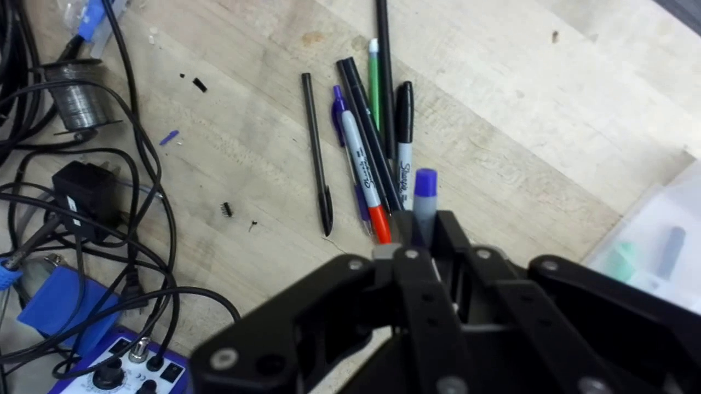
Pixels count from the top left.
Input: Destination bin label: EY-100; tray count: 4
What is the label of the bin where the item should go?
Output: EY-100
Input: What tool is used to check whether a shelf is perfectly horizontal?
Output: A spirit level
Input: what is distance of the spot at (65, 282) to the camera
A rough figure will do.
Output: 42 cm.
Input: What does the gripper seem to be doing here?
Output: Picking up or sorting pens and markers
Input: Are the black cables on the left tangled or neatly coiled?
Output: Tangled and loosely looped
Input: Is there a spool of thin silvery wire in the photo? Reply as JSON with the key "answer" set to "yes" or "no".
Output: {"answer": "yes"}
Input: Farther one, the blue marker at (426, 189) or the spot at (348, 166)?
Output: The spot at (348, 166).
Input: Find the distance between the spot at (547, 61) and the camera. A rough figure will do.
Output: 32 cm.
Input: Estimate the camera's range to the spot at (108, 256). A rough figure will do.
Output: 41 cm.
